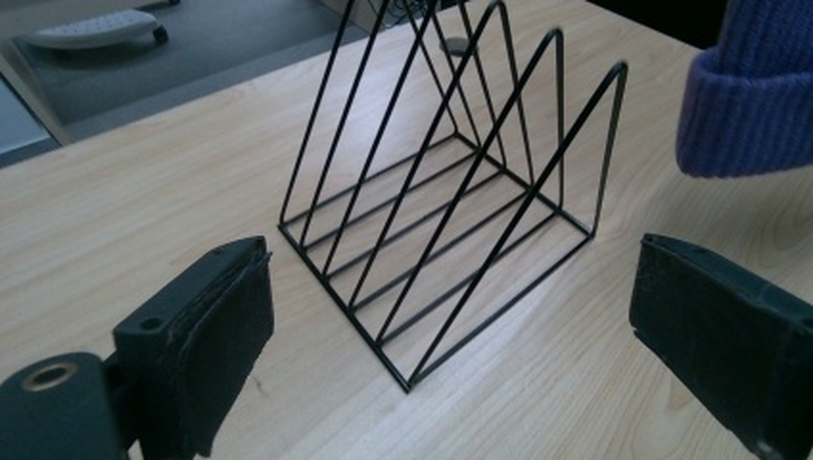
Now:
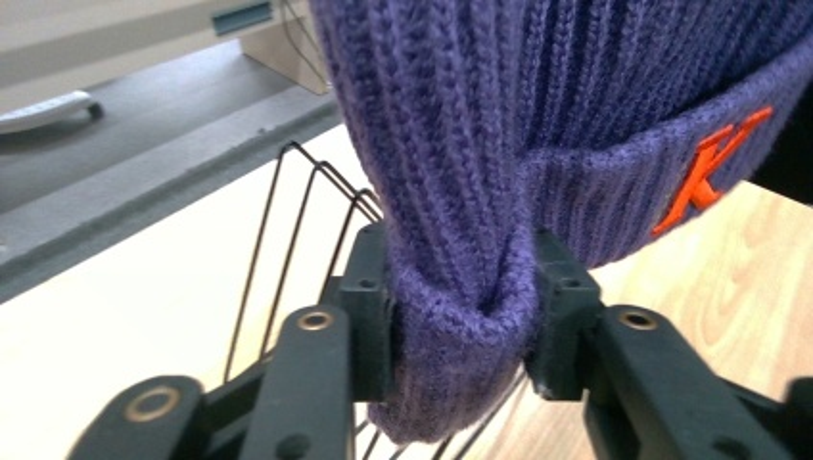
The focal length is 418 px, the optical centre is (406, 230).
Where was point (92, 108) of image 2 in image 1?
[158, 32]
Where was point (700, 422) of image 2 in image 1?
on the gripper
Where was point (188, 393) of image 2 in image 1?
on the gripper
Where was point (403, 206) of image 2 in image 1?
moved
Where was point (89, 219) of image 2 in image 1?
hidden
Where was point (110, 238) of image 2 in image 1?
hidden
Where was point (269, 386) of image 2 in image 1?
on the gripper
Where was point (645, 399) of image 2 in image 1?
on the gripper
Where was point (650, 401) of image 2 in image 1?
on the gripper
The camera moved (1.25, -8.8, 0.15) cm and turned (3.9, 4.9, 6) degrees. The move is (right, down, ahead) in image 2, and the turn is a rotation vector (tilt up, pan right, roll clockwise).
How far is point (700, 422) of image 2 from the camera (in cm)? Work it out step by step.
Same point in image 1: it moves with the camera, so can't triangulate
Estimated depth: about 5.0 cm
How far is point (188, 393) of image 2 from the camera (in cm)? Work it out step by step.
Same point in image 1: it moves with the camera, so can't triangulate
Estimated depth: about 5.7 cm
